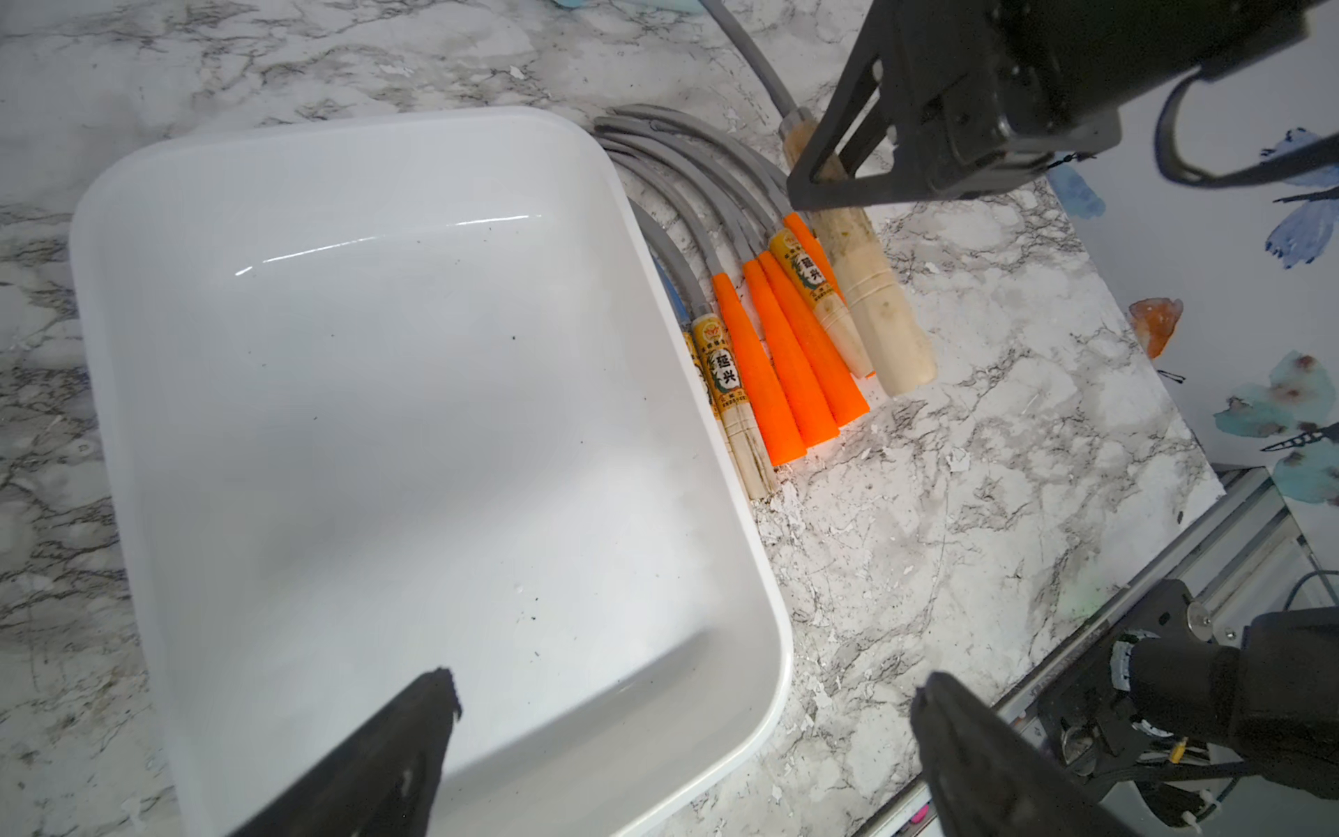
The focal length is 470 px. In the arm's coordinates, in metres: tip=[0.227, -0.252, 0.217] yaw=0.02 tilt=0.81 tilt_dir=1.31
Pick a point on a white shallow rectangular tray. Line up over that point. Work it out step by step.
White shallow rectangular tray: at (420, 466)
Spot straight below the gripper: (579, 618)
Error right in the picture ≈ -0.098 m
Error up in the picture ≈ 0.081 m
Picture right, in the arm's axes = (cos(yaw), sin(yaw)) = (cos(0.02), sin(0.02)) = (1.000, 0.020)
Picture up, in the arm's axes = (-sin(yaw), cos(yaw)) = (-0.020, 1.000)
Move = error right × picture right + error up × picture up = -0.098 × (1.000, 0.020) + 0.081 × (-0.020, 1.000) = (-0.100, 0.079) m
Target = tip + move = (0.227, -0.252) + (-0.100, 0.079) = (0.127, -0.173) m
Length of the move = √((-0.100)² + 0.079²) = 0.127 m
Lined up to begin with (within 0.02 m)? 0.127 ≥ 0.02, so no
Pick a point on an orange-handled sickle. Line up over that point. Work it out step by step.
Orange-handled sickle: at (848, 405)
Spot straight below the gripper: (579, 618)
Error right in the picture ≈ 0.189 m
Error up in the picture ≈ 0.138 m
Picture right, in the arm's axes = (cos(yaw), sin(yaw)) = (cos(0.02), sin(0.02)) = (1.000, 0.020)
Picture up, in the arm's axes = (-sin(yaw), cos(yaw)) = (-0.020, 1.000)
Move = error right × picture right + error up × picture up = 0.189 × (1.000, 0.020) + 0.138 × (-0.020, 1.000) = (0.186, 0.142) m
Target = tip + move = (0.227, -0.252) + (0.186, 0.142) = (0.413, -0.110) m
Length of the move = √(0.186² + 0.142²) = 0.234 m
Lined up to begin with (within 0.02 m)? 0.234 ≥ 0.02, so no
